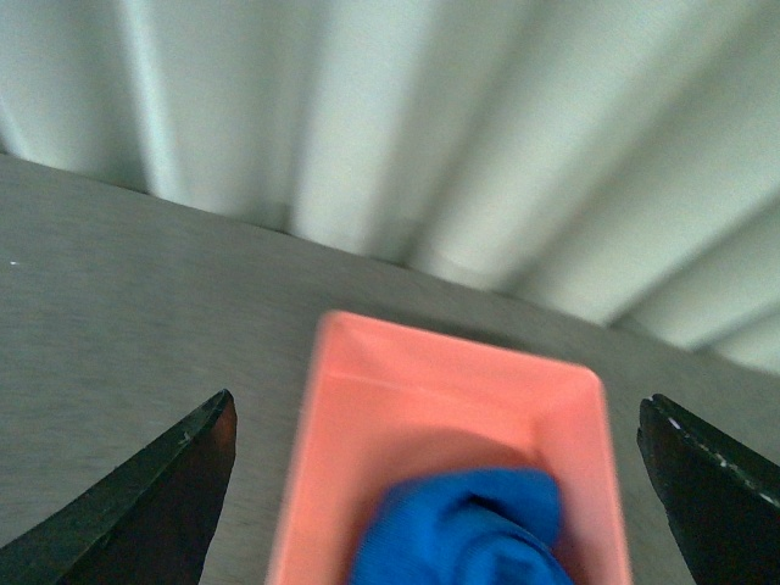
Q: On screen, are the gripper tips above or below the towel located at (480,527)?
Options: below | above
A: above
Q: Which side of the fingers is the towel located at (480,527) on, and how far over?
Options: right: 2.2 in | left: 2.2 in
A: right: 2.2 in
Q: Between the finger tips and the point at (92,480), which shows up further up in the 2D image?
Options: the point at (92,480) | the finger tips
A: the finger tips
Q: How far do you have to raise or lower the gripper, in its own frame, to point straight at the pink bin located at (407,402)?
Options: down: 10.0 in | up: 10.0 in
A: down: 10.0 in
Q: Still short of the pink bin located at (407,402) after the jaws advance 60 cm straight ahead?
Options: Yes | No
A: No
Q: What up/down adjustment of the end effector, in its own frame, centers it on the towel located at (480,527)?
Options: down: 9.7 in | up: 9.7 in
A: down: 9.7 in
